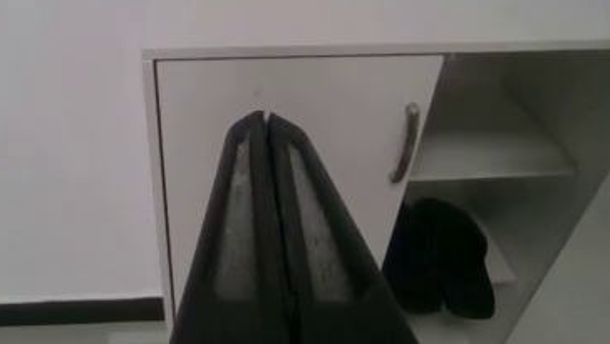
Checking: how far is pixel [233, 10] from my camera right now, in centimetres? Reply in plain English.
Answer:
Pixel [233, 10] sits 51.8 centimetres from the camera.
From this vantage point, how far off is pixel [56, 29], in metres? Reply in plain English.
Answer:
Relative to the camera, pixel [56, 29] sits at a depth of 0.733 metres.
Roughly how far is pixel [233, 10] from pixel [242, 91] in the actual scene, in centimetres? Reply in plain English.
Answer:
Taking depth into account, pixel [233, 10] and pixel [242, 91] are 8.5 centimetres apart.
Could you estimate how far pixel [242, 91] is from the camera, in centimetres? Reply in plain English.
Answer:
Seen from the camera, pixel [242, 91] lies at a depth of 49.4 centimetres.
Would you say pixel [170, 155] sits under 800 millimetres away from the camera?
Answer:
Yes.
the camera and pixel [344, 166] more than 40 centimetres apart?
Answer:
Yes.
